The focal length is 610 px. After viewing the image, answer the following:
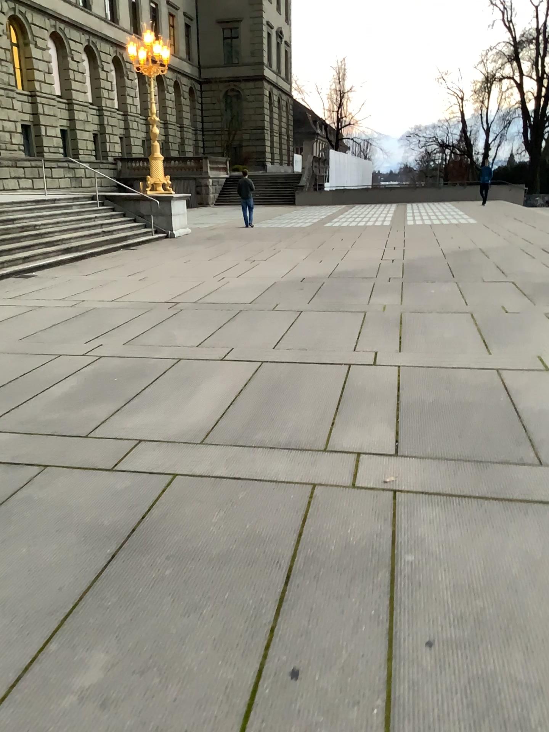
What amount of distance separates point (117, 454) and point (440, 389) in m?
2.36

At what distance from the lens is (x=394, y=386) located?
4.51 meters

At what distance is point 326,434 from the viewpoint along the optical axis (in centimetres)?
368

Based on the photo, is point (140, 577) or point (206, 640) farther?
point (140, 577)

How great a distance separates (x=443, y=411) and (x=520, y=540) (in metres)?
1.52

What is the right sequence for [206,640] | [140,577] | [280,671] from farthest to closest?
[140,577], [206,640], [280,671]

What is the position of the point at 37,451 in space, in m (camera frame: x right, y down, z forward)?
(-1.37, 0.54, 3.51)

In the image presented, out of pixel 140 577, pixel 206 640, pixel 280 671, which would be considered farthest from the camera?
pixel 140 577

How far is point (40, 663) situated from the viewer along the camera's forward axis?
1951 mm

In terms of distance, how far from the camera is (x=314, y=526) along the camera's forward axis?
8.86 ft

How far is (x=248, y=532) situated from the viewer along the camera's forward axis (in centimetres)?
267

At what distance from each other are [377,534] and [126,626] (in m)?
1.11

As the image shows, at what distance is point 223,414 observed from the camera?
403 cm

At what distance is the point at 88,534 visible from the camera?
2664mm

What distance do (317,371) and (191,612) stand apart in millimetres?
2873

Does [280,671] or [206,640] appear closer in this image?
[280,671]

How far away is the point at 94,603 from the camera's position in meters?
2.23

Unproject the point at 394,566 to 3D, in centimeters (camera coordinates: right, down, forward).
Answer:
(48, 83, 241)

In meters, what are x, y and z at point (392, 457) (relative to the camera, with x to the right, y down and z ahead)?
(0.66, 0.55, 3.37)

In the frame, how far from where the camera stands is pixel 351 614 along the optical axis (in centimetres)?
214

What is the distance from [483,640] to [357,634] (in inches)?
16.4

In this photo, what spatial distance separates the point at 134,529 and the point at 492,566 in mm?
1515
